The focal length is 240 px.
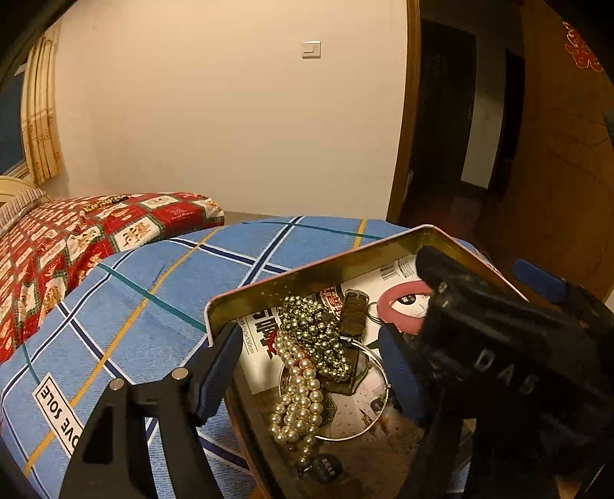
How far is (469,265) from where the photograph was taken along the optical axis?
0.157 m

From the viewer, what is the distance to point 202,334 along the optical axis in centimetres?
15.9

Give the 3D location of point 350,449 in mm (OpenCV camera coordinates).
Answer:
(22, 102, 100)

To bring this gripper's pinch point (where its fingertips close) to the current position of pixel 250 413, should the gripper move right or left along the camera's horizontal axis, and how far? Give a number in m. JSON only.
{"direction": "left", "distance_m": 0.034}

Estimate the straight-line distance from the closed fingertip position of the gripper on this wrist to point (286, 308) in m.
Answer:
0.023

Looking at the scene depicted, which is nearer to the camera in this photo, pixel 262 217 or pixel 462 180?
pixel 262 217

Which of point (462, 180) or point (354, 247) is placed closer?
point (354, 247)

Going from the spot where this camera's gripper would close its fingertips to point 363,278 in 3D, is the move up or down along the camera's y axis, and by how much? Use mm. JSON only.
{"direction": "up", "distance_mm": 24}

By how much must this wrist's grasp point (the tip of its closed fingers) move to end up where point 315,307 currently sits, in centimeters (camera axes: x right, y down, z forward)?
(0.4, -0.9, 1.1)

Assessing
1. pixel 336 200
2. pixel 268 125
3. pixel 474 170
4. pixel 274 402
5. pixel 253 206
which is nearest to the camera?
pixel 274 402

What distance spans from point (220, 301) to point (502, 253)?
5.186ft

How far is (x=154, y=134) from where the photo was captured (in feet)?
3.677

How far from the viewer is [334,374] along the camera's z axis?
12.4cm

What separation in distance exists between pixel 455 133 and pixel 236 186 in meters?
2.383

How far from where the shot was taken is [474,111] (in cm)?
171.0

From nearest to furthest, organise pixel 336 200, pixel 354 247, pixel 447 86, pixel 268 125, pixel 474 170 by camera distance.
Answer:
pixel 354 247 → pixel 268 125 → pixel 336 200 → pixel 447 86 → pixel 474 170

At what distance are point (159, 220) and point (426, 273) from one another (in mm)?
393

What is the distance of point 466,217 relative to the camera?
1807 mm

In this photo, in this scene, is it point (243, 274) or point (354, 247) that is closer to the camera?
point (243, 274)

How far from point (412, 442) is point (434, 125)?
2.800 metres

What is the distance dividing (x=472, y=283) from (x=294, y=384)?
0.101 meters

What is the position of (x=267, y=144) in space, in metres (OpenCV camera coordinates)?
(-0.215, -0.617, 1.090)

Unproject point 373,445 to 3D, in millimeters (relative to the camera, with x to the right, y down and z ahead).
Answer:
(36, 101, 101)

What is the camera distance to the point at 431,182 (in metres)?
2.416

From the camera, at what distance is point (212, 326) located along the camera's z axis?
0.419 feet

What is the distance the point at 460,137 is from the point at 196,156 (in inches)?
103.03

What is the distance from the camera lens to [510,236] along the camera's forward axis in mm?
1025
